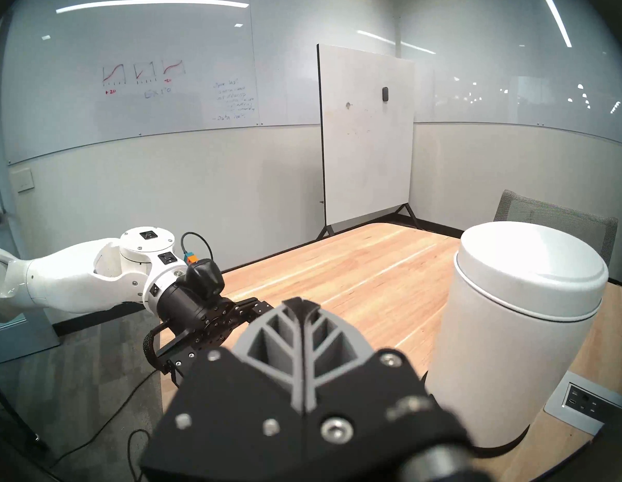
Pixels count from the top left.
Q: When you look at this photo, can you tell me which of the two, the white pedal bin at (x=518, y=336) or the surface at (x=377, y=133), is positioned farther away from the camera that took it?
A: The surface at (x=377, y=133)
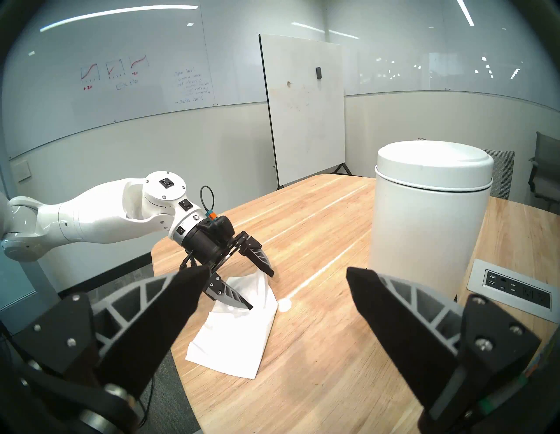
Q: When you look at this photo, can you tell me which of the two, the white pedal bin at (x=424, y=212) or the spill at (x=283, y=304), is positioned farther away from the camera that took it?
A: The spill
